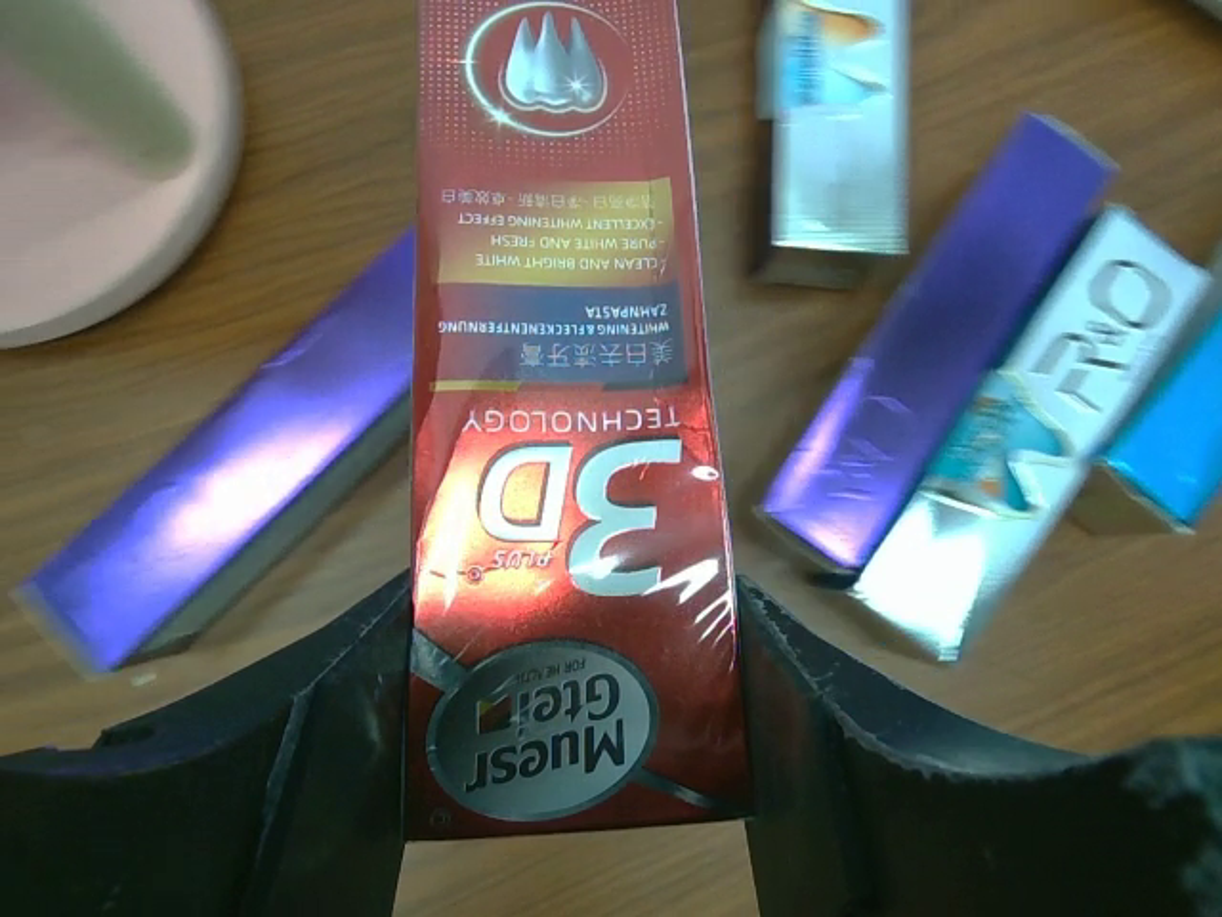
Question: Which would a lidar pulse from the camera bounce back from later: the glossy purple toothpaste located at (961, 306) or the red toothpaste located at (575, 705)? Answer in JSON.
Answer: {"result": "the glossy purple toothpaste"}

Question: Sweeping the glossy purple toothpaste located at (961, 306) closer to the red toothpaste located at (575, 705): fingers go on which side of the glossy purple toothpaste located at (961, 306), left or right, in the camera view? Answer in JSON.
Answer: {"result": "right"}

Question: If a laser pointer held at the glossy purple toothpaste located at (961, 306) put its dot on the red toothpaste located at (575, 705), in which direction across the image was it shining, left or right? Answer in JSON.
Answer: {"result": "left"}

Question: Which wording, farther from or closer to, turns 'the glossy purple toothpaste located at (961, 306) is ___ the lens than the red toothpaste located at (575, 705)' into an incorrect statement? Answer in JSON.
Answer: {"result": "closer to"}

